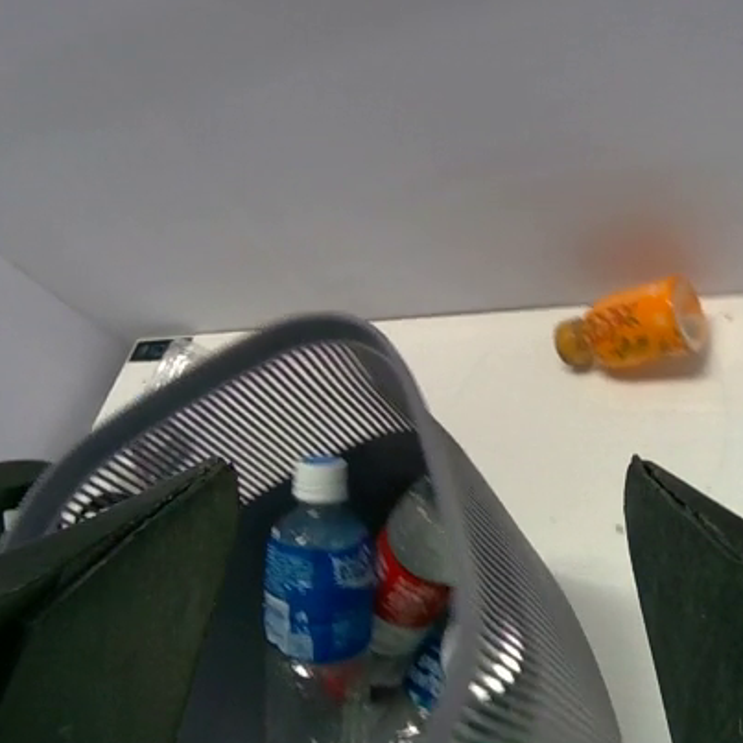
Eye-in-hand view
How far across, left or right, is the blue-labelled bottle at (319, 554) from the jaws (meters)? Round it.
Best guess: 0.08 meters left.
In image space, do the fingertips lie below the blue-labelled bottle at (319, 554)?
No.
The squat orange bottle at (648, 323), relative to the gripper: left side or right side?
Right, as far as I can tell.
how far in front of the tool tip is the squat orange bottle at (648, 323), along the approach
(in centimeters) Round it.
32 centimeters more.
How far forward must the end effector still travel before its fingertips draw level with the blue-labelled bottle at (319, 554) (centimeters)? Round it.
11 centimeters along the approach axis.
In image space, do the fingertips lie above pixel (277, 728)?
Yes.
